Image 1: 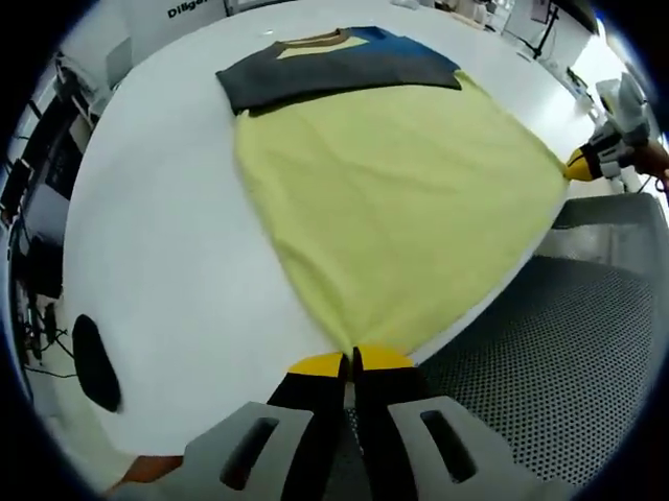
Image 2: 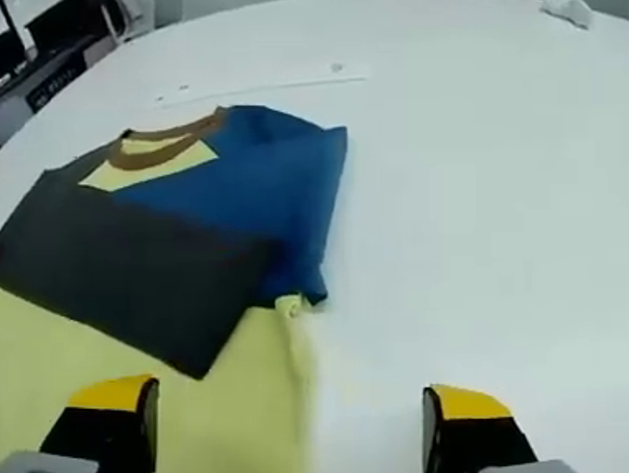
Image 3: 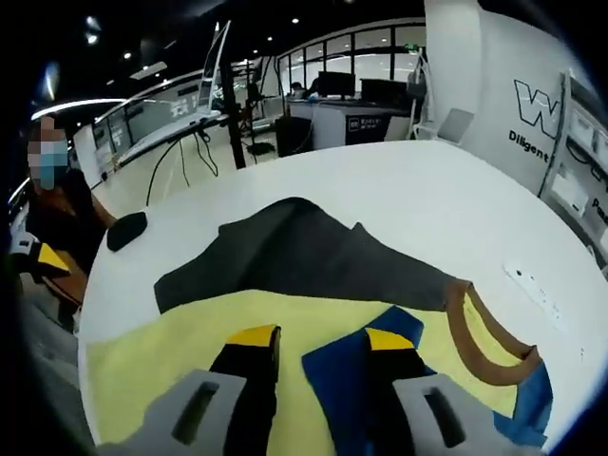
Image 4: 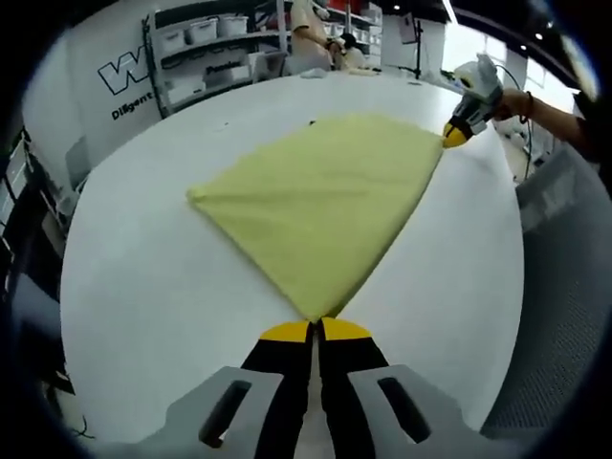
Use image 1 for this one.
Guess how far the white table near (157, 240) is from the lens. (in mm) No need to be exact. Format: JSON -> {"answer_mm": 139}
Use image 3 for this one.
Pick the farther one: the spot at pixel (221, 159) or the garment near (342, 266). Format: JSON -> {"answer": "spot at pixel (221, 159)"}
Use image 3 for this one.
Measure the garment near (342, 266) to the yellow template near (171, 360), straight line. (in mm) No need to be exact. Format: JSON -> {"answer_mm": 184}
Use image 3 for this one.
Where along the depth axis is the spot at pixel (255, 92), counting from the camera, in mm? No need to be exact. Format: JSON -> {"answer_mm": 2032}
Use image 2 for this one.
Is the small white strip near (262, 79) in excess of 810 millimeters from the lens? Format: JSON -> {"answer": false}
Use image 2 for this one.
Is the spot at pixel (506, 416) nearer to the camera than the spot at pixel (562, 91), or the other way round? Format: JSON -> {"answer": "spot at pixel (506, 416)"}
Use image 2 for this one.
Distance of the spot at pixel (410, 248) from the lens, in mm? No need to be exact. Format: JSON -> {"answer_mm": 186}
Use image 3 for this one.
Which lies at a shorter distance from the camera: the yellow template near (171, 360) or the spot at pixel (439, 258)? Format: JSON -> {"answer": "yellow template near (171, 360)"}
